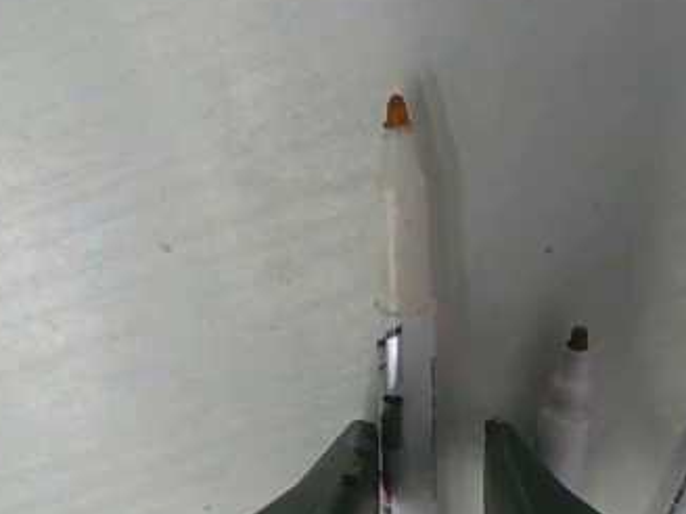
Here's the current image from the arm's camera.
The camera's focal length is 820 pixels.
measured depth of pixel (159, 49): 13 centimetres
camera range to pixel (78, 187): 14 centimetres
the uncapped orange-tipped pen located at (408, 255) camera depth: 14 centimetres
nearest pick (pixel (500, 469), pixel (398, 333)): pixel (500, 469)
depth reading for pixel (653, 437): 14 centimetres
